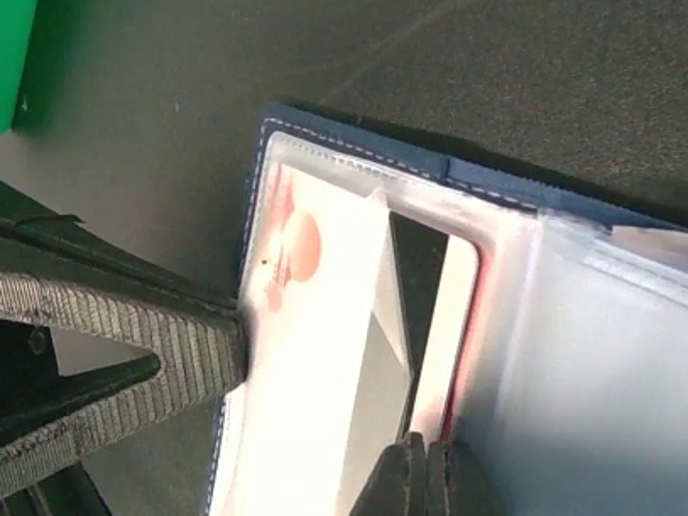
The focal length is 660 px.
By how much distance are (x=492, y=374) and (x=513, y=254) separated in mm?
18

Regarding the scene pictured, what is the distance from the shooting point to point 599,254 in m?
0.080

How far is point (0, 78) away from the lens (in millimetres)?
288

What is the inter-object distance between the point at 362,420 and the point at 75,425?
0.061 metres

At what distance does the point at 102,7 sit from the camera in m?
0.223

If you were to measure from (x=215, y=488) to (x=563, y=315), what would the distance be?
0.350 feet

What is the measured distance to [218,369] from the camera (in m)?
0.134

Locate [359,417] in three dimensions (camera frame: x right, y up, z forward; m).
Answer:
(0.003, -0.026, 0.111)

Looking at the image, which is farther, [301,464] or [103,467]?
[103,467]

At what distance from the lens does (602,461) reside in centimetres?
8.1

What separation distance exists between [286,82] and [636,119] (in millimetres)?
79

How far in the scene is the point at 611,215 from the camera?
0.079 meters

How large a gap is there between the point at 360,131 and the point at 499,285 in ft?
0.135

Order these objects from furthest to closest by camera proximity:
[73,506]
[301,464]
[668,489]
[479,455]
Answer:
[73,506]
[301,464]
[479,455]
[668,489]

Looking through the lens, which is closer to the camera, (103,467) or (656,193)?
(656,193)

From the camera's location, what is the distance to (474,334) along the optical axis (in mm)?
95

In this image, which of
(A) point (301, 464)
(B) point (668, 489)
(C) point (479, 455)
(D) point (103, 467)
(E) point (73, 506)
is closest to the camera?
(B) point (668, 489)

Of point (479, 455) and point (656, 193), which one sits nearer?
point (656, 193)

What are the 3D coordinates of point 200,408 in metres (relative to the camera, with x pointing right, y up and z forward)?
(-0.036, -0.038, 0.172)

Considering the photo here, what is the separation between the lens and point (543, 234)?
86 mm

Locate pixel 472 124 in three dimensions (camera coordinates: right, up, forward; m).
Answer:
(0.019, 0.020, 0.097)

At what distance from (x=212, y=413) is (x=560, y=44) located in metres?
0.121

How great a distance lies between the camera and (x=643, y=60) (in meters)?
0.075
